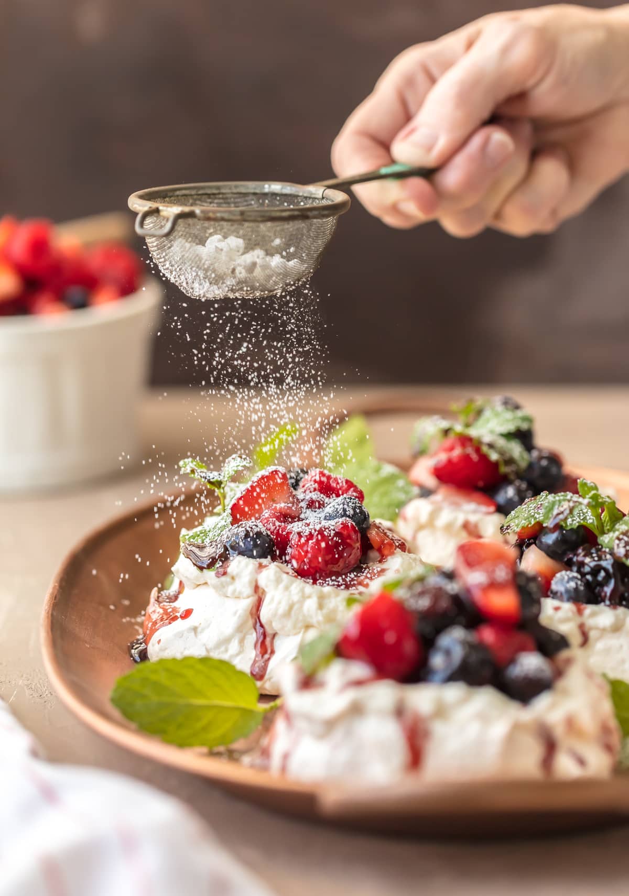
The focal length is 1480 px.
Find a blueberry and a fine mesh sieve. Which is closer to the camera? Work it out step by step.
Blueberry: at (459, 658), depth ≈ 34.9 cm
Fine mesh sieve: at (245, 232), depth ≈ 45.3 cm
Depths: 34.9 < 45.3
Answer: blueberry
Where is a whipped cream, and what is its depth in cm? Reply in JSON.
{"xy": [442, 729], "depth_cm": 34.5}
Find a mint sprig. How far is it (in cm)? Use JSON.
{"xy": [191, 701], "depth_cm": 38.8}
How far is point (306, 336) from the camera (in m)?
0.474
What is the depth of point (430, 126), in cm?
55.2
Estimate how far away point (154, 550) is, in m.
0.522
